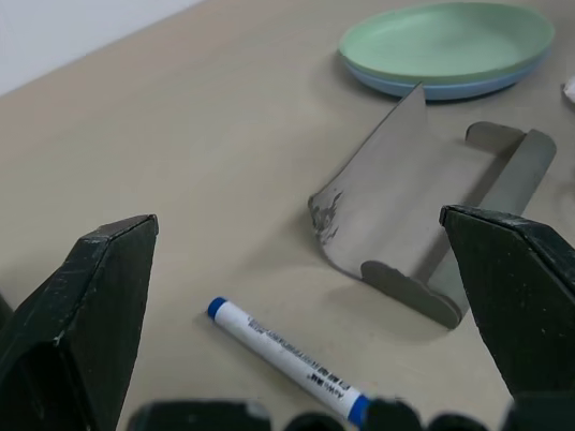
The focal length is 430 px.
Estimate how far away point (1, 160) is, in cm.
41.5
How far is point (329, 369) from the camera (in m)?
0.204
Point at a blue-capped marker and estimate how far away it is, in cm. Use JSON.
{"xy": [327, 387], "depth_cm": 18.3}
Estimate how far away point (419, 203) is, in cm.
27.6
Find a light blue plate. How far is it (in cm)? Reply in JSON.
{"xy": [458, 90], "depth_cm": 34.3}
